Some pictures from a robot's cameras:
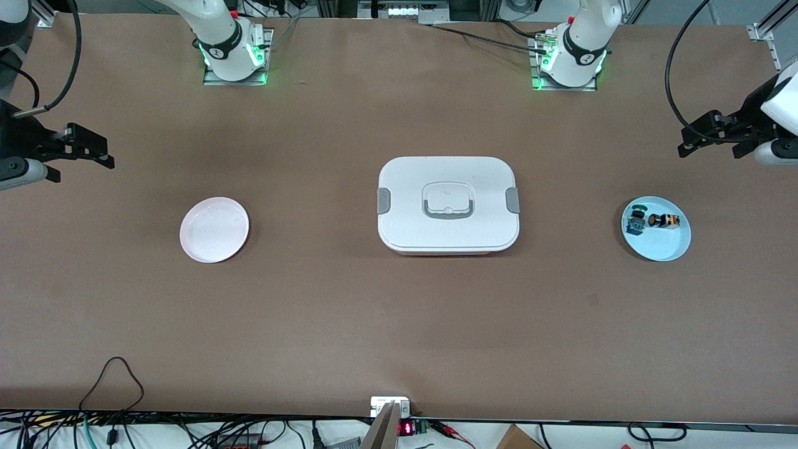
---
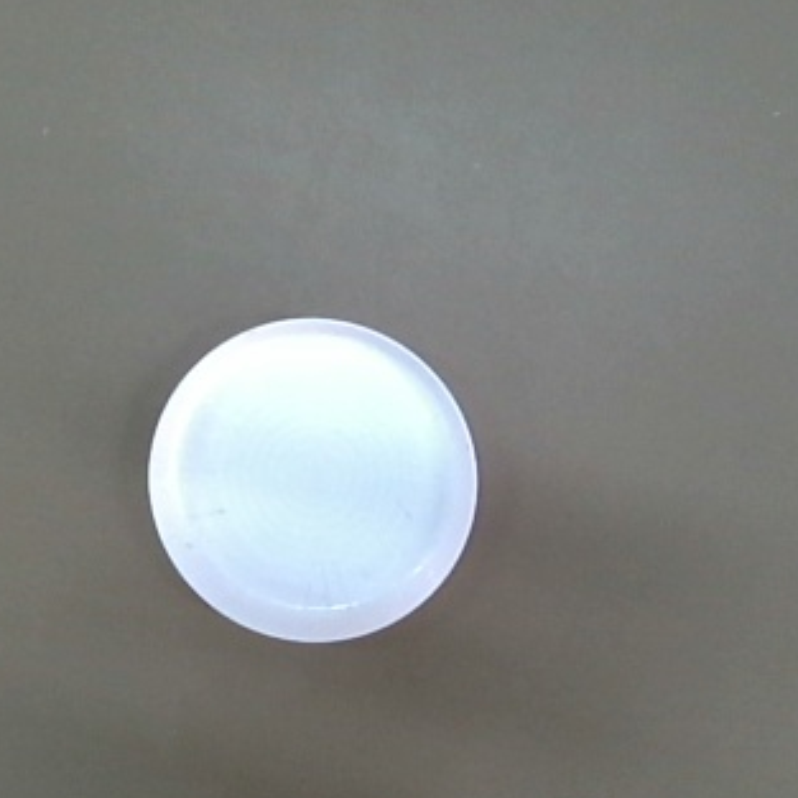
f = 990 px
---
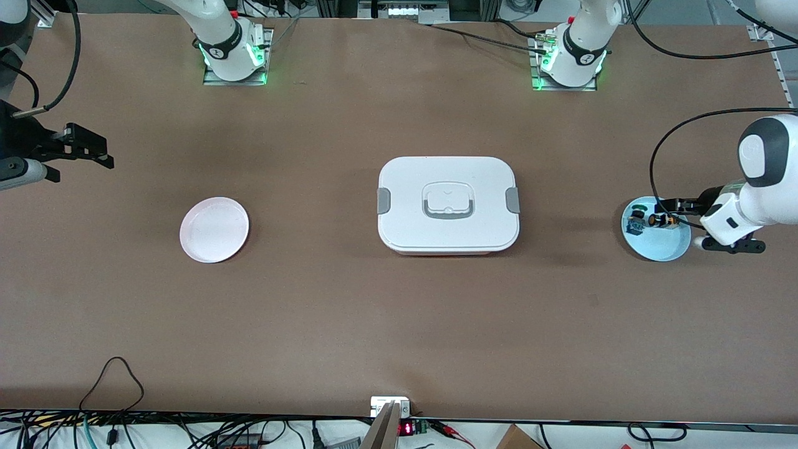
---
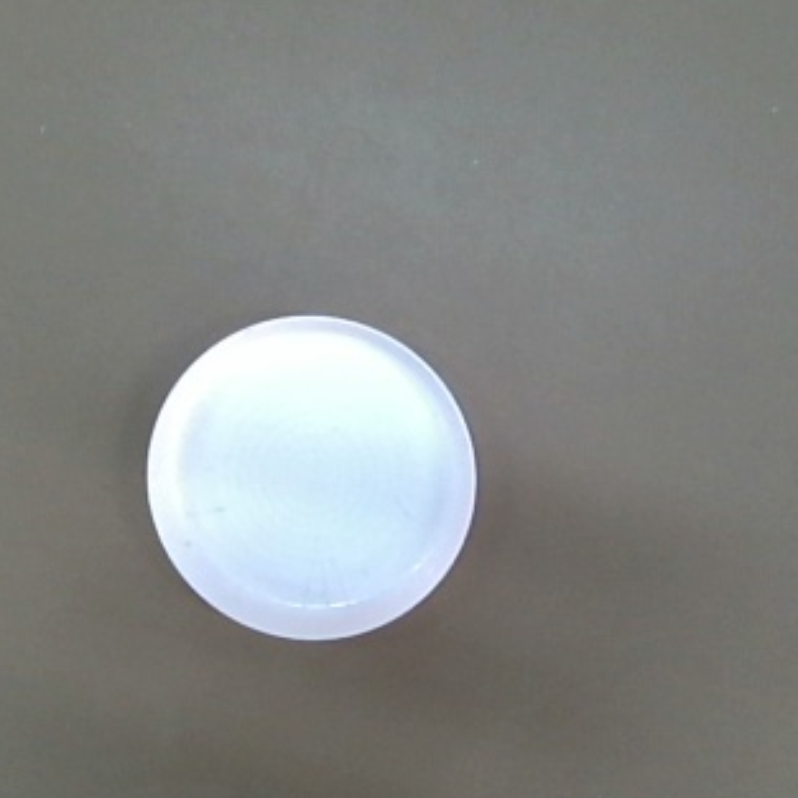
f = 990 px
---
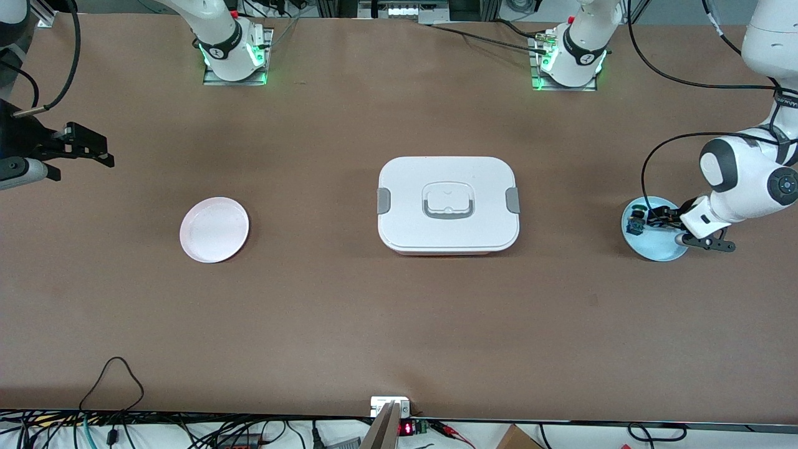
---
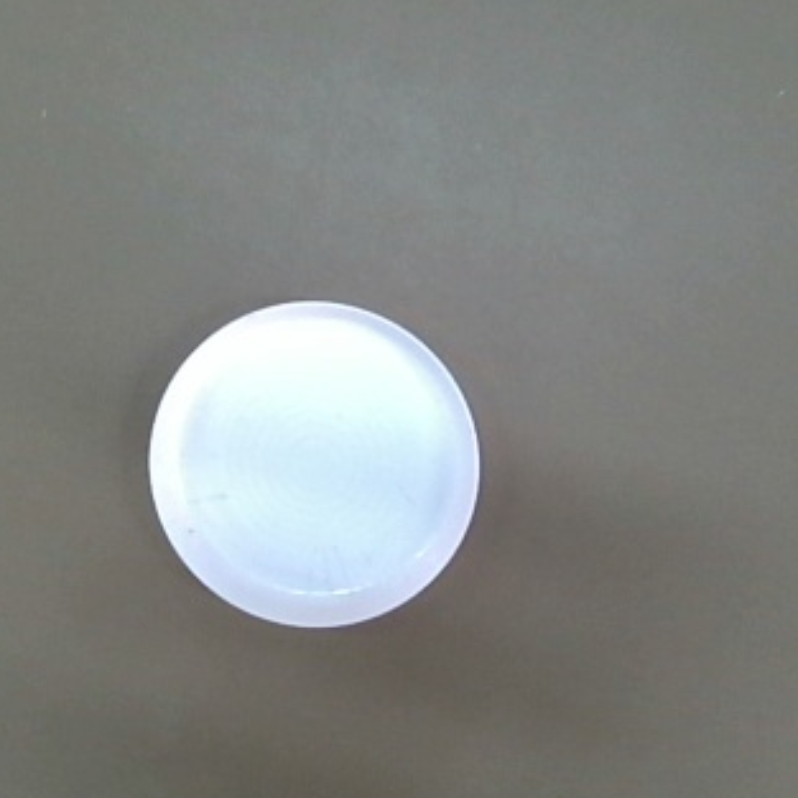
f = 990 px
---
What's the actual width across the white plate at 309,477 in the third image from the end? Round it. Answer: About 0.19 m, judging by the image.
